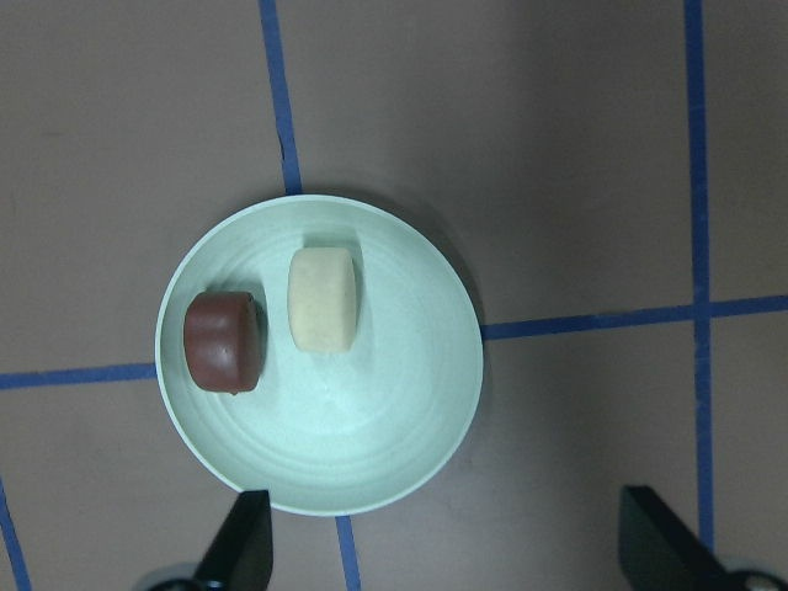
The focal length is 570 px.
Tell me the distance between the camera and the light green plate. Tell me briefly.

About 37.5 cm.

